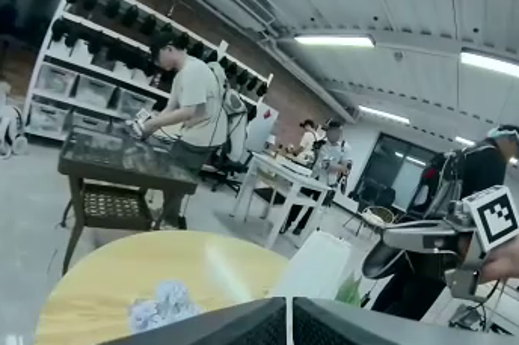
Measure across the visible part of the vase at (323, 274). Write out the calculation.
True span ≈ 6.2 cm
Edge pixels: (292, 258), (341, 284)
Apparent span = √((341 - 292)² + (284 - 258)²) = 55 px
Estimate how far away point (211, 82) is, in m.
1.427
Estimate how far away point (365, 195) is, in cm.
486.8
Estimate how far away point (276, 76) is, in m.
4.309
